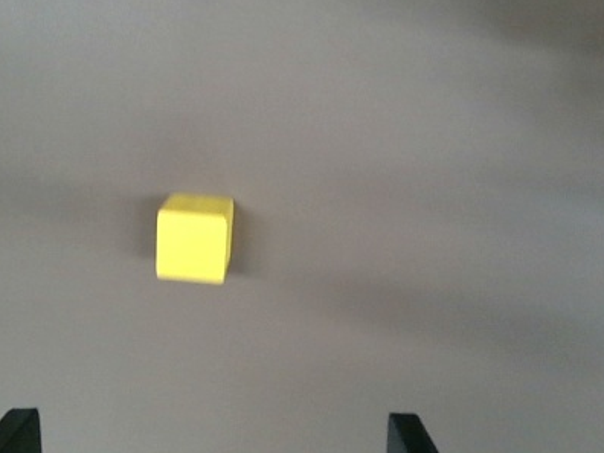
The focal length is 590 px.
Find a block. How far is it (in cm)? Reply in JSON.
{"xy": [195, 224], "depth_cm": 41.4}
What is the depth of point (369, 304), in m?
0.48
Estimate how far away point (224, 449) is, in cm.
52.9
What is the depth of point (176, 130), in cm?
44.6
